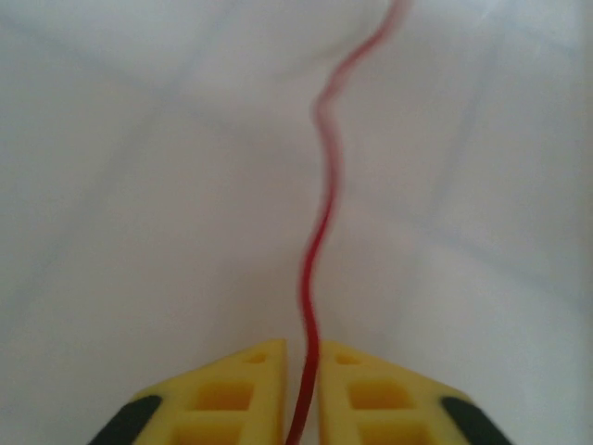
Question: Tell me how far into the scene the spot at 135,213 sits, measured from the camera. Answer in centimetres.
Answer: About 11.3 cm.

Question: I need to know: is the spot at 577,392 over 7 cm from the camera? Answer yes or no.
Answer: Yes.

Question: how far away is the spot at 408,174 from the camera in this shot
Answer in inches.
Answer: About 5.0 in.

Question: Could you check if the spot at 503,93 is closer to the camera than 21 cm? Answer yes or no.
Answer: Yes.

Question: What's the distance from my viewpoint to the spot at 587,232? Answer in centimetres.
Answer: About 12.6 cm.

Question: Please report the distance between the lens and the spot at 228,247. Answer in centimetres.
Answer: About 11.3 cm.

